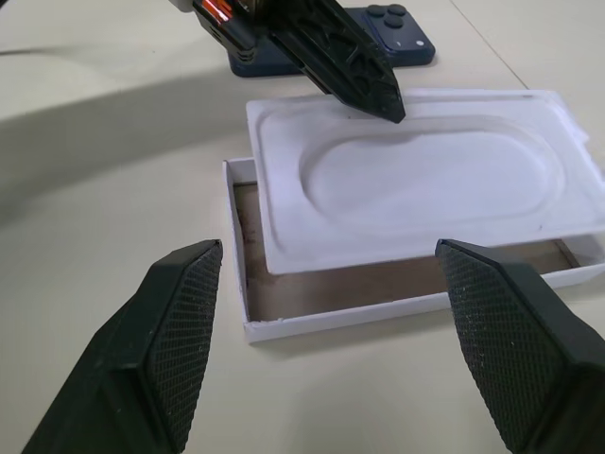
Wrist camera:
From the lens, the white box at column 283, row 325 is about 16 centimetres away.
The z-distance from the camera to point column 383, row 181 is 17 centimetres.
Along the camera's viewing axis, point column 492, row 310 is 8 centimetres out.
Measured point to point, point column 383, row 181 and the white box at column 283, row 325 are 8 centimetres apart.
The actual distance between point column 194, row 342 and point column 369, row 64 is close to 14 centimetres.
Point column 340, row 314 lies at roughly 16 centimetres from the camera.
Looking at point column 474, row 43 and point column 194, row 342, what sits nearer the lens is point column 194, row 342.
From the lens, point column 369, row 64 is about 17 centimetres away.
